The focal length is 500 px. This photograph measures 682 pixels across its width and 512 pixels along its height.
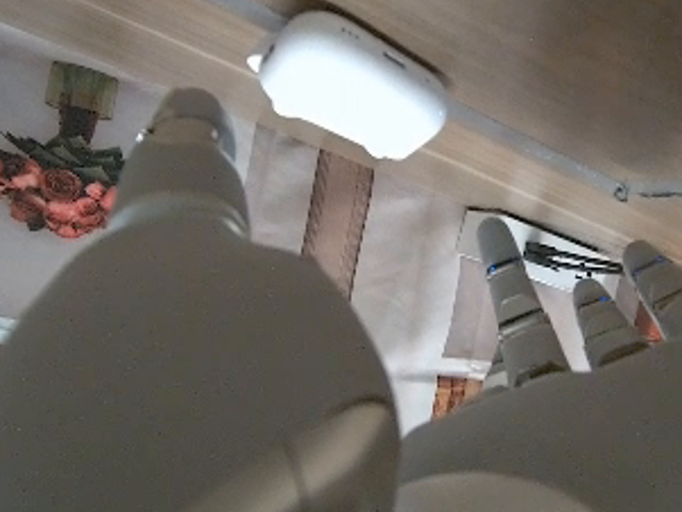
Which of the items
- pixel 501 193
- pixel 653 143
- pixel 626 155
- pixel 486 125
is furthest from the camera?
pixel 501 193

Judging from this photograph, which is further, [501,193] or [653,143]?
[501,193]

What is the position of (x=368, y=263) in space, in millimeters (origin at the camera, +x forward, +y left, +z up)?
(473, -29, -7)

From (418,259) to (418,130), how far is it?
324mm

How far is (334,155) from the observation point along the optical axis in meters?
0.460

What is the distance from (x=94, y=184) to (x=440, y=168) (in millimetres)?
258

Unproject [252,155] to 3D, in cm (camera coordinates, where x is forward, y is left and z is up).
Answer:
(44.7, 6.7, 7.7)

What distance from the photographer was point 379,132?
166mm

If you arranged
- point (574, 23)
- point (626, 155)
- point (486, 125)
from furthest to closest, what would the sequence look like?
1. point (486, 125)
2. point (626, 155)
3. point (574, 23)

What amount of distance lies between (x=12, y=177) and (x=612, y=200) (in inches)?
15.93

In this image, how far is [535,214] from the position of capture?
0.379 metres

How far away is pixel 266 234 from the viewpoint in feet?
1.482

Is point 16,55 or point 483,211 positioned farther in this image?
point 483,211

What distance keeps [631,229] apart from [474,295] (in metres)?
0.214

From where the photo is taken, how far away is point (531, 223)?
43.3 cm

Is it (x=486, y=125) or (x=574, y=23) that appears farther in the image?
(x=486, y=125)

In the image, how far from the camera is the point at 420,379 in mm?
491

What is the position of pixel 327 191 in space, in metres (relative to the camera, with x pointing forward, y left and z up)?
(0.462, 0.008, 0.053)

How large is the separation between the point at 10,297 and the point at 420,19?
0.392m

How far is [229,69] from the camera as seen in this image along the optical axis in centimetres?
27.8

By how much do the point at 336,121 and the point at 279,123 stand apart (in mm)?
254

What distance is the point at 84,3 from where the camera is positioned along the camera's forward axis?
25.8 cm

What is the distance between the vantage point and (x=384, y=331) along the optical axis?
1.572ft
